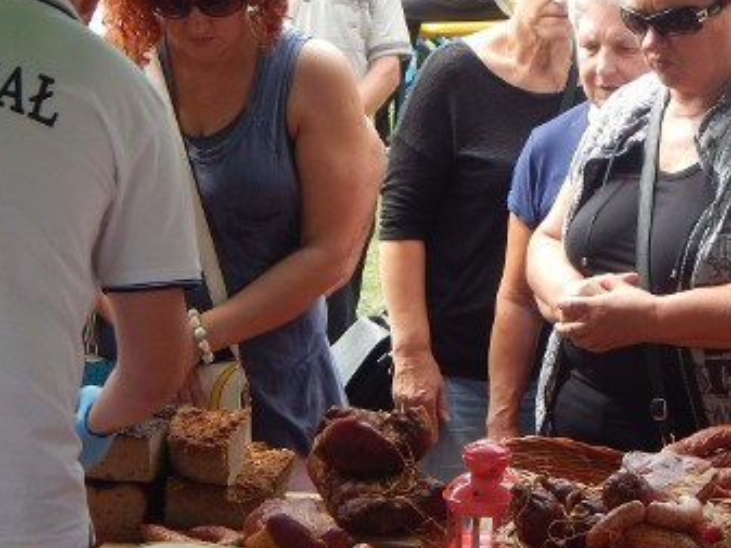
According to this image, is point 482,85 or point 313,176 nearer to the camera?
point 313,176

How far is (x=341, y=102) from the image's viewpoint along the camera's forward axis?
11.9 ft

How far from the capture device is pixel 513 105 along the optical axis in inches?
169

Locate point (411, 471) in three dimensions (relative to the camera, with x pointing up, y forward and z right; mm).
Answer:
(-313, 3188, 73)

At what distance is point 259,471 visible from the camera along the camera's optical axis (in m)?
3.28

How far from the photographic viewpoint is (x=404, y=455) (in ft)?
10.5

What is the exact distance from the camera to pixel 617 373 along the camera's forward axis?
3481mm

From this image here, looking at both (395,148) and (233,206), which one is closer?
(233,206)

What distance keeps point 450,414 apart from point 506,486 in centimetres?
142

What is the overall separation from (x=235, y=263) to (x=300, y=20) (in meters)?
2.87

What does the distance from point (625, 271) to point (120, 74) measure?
1.19 metres

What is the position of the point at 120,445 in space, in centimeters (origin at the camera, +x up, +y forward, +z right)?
(-27, 315, -38)

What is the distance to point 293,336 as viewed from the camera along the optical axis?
369 cm

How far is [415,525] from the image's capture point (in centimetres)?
313

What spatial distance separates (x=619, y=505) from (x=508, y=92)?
173cm

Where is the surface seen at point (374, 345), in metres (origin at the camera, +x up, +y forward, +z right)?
(-0.16, 4.47, 0.02)

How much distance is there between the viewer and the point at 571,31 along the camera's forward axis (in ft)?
14.4

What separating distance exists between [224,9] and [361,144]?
1.16ft

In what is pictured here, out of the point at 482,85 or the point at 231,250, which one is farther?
the point at 482,85

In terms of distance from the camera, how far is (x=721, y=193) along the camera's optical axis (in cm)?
334

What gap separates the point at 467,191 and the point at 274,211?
800mm
